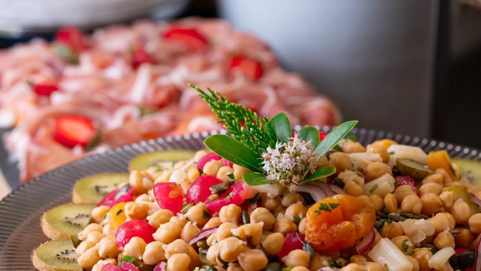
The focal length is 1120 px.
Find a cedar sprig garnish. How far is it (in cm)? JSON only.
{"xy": [240, 121], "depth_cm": 67.8}
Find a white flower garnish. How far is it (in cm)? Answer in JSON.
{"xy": [290, 161], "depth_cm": 62.2}
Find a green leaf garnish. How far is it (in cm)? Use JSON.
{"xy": [233, 151], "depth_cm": 65.2}
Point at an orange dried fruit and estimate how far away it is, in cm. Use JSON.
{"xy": [338, 223], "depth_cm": 61.6}
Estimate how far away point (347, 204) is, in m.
0.62
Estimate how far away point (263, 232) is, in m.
0.64
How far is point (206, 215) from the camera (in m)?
0.65
